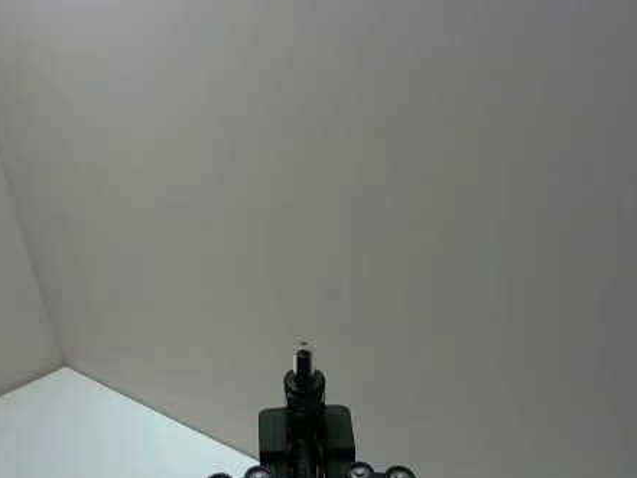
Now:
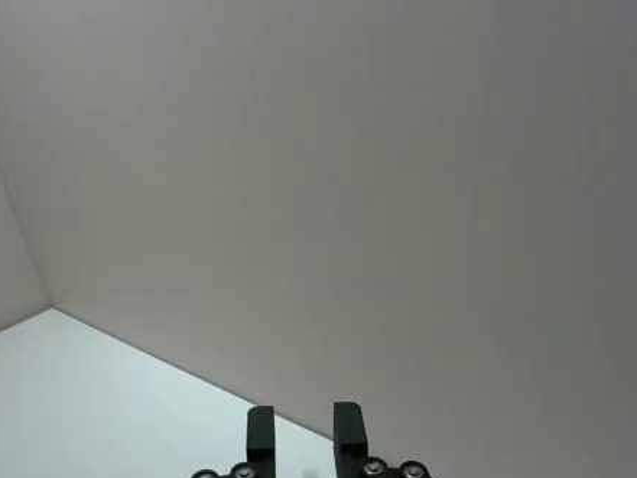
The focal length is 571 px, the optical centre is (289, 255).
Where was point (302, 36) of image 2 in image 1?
[321, 141]
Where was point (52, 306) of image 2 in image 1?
[66, 365]
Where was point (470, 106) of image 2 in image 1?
[466, 208]
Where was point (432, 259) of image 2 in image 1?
[433, 334]
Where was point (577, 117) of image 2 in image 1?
[554, 224]
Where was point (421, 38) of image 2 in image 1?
[424, 151]
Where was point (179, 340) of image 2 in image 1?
[192, 399]
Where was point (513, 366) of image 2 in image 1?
[506, 431]
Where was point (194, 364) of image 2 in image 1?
[205, 423]
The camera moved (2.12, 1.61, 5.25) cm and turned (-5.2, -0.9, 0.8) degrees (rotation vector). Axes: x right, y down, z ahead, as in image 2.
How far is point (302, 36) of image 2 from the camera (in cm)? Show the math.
Match in image 1: (321, 141)
Lens distortion: small
Corrected for the turn = (321, 141) rotated by (5.2, 0.9, -0.8) degrees = (329, 85)
Parallax in y = 85 - 36 = 49 px
Pixels from centre = 85 - 255 = -170 px
Depth = (focal length * move down - pixels from centre * move ahead) / parallax = (571 * 1.61 - (-170) * 5.25) / 49 = (919.31 - (-892.5)) / 49 = 1811.81 / 49 = 37.0 cm
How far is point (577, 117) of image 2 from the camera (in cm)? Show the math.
Match in image 1: (554, 224)
Lens distortion: small
Corrected for the turn = (554, 224) rotated by (5.2, 0.9, -0.8) degrees = (567, 167)
Parallax in y = 167 - 117 = 50 px
Pixels from centre = 167 - 255 = -88 px
Depth = (focal length * move down - pixels from centre * move ahead) / parallax = (571 * 1.61 - (-88) * 5.25) / 50 = (919.31 - (-462)) / 50 = 1381.31 / 50 = 27.6 cm
